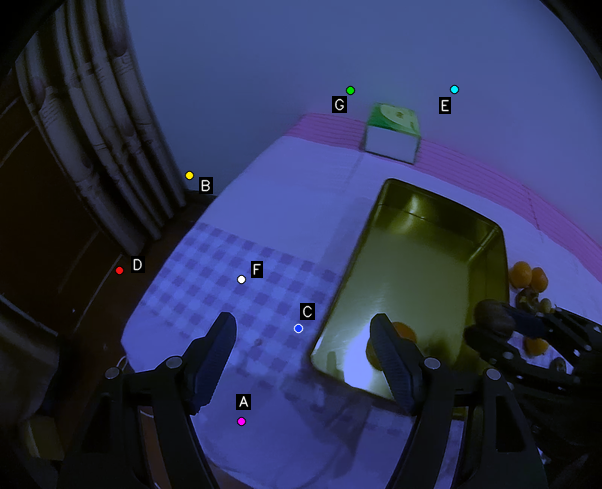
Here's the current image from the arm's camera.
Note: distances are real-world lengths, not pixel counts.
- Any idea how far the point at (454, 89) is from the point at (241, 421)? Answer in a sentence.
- The estimated distance from the point at (241, 421) to the point at (454, 89) is 60.4cm.
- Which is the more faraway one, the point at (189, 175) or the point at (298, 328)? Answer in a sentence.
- Of the pair the point at (189, 175) and the point at (298, 328), the one farther out is the point at (189, 175).
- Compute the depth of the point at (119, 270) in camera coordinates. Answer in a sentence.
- The distance from the camera to the point at (119, 270) is 87.8cm.
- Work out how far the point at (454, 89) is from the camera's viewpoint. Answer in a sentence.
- Seen from the camera, the point at (454, 89) lies at a depth of 29.1cm.
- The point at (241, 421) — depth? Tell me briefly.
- Measured from the camera, the point at (241, 421) is 16.2cm away.
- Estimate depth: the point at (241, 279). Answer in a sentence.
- By my estimate, the point at (241, 279) is 24.4cm from the camera.
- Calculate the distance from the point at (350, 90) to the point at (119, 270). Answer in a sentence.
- From the point at (350, 90) to the point at (119, 270) it is 118.8cm.
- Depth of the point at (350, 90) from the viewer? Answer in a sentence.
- Seen from the camera, the point at (350, 90) lies at a depth of 40.2cm.
